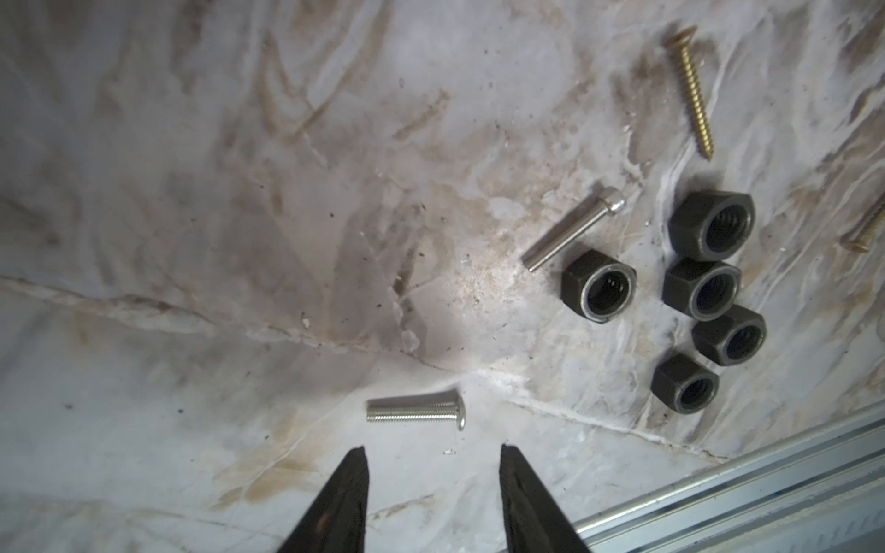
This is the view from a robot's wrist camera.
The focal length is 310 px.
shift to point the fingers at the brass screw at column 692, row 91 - Right 7.8 centimeters, up 9.6 centimeters
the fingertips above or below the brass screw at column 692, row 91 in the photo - Below
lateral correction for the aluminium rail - Right
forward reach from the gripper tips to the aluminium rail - 5.0 centimeters
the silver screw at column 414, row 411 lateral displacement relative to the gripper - Left 0.8 centimeters
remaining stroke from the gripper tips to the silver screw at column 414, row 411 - 2.8 centimeters
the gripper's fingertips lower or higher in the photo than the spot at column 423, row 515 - Higher
